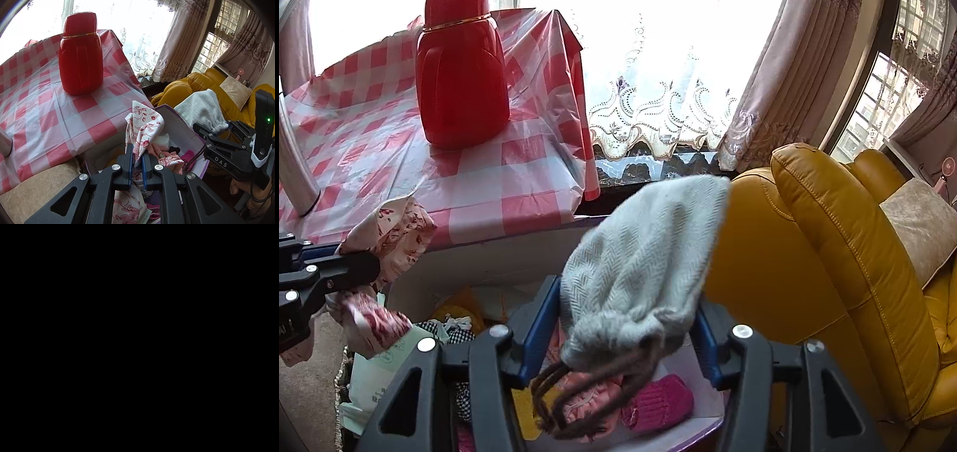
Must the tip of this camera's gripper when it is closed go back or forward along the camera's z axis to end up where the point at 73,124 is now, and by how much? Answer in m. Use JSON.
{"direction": "forward", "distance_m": 0.072}

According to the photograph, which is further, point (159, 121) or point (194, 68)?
point (194, 68)

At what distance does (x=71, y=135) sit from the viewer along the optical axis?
0.609ft

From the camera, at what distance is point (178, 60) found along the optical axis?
1042 millimetres

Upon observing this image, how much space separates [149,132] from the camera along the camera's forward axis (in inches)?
4.46

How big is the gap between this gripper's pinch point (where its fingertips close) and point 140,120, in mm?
33

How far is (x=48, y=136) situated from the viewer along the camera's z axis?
6.65 inches

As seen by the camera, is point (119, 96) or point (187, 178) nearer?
point (187, 178)

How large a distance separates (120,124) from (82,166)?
0.124 m

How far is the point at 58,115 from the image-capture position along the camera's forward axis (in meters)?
0.206

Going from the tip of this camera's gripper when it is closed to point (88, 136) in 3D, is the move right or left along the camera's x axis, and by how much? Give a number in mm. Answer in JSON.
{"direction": "left", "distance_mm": 92}

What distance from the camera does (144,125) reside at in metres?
0.123

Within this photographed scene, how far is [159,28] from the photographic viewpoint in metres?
0.736

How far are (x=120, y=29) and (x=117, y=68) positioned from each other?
540 mm

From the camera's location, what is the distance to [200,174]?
226mm

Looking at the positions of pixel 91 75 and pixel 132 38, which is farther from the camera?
pixel 132 38

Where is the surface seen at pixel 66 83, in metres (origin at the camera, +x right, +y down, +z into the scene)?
(-0.185, -0.095, 0.230)

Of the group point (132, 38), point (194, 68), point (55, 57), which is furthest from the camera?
point (194, 68)

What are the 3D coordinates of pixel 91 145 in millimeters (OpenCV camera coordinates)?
(-89, 54, 197)

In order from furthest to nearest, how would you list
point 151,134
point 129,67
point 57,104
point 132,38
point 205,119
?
point 132,38, point 129,67, point 57,104, point 205,119, point 151,134

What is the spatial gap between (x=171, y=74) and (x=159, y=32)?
0.574 m

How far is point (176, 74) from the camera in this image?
123.6 cm

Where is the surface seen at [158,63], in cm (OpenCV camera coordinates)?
(27.0, -65.8, 112.7)

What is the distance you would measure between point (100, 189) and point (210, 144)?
12.8cm

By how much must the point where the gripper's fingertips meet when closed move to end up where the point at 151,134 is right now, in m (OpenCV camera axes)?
(0.016, -0.018, -0.020)

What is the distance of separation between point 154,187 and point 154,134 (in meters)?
0.058

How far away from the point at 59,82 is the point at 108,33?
254 millimetres
